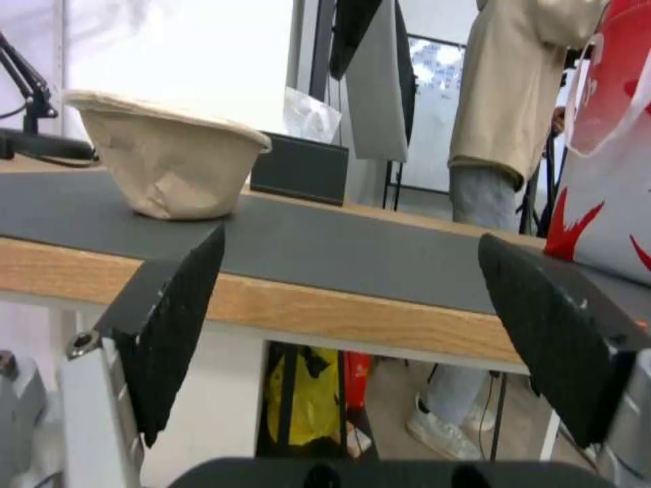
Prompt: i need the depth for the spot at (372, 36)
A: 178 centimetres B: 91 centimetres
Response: A

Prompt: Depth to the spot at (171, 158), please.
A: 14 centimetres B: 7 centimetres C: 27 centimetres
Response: C

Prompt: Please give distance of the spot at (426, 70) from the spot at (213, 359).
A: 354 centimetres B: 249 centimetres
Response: B

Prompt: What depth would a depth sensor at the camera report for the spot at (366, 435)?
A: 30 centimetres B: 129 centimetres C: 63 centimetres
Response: B

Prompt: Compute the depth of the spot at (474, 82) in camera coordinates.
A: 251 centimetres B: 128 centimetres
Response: B

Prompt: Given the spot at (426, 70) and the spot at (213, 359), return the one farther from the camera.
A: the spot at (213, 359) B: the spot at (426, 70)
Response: B

